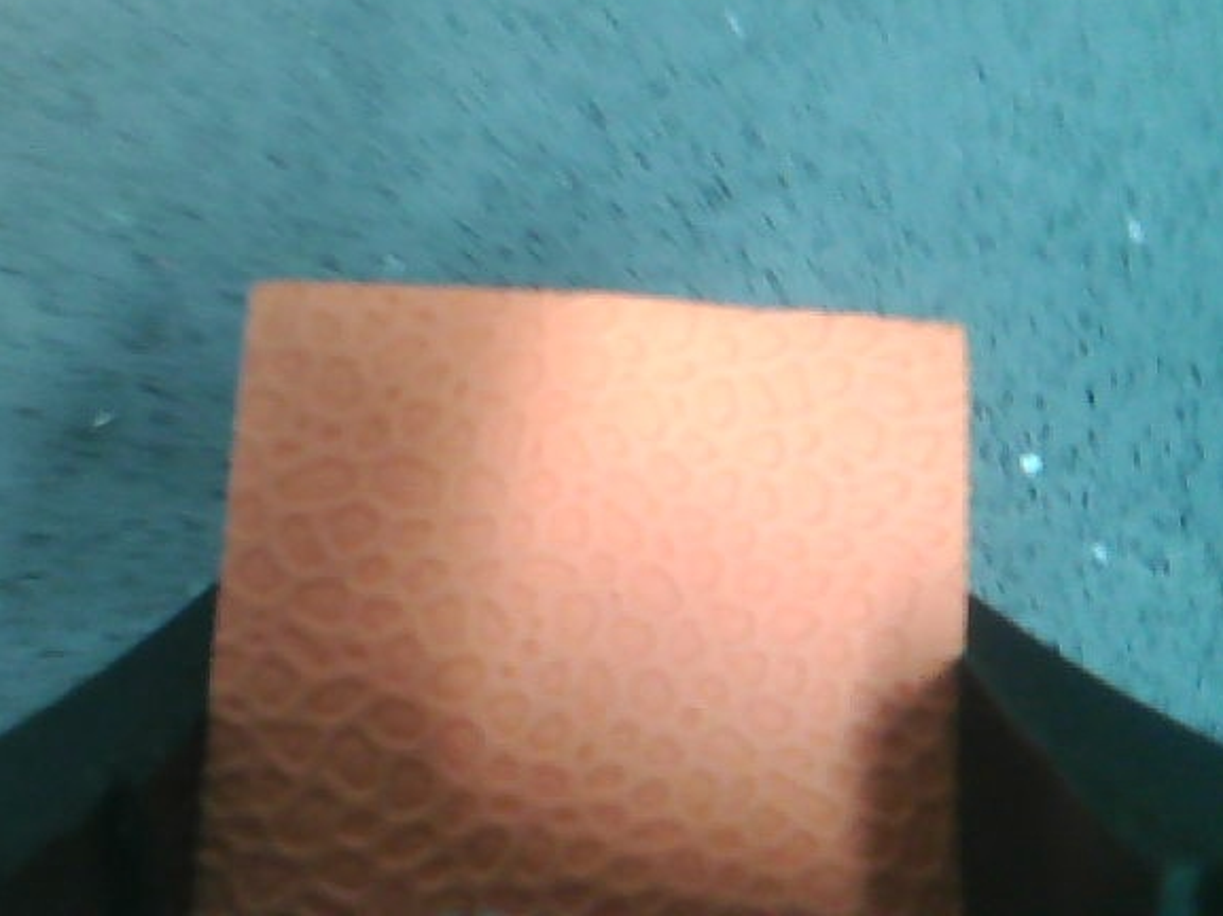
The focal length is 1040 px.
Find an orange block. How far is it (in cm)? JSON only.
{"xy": [594, 577], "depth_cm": 8.4}
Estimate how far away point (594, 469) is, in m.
0.086
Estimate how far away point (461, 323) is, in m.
0.086
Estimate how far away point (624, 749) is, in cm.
8.2
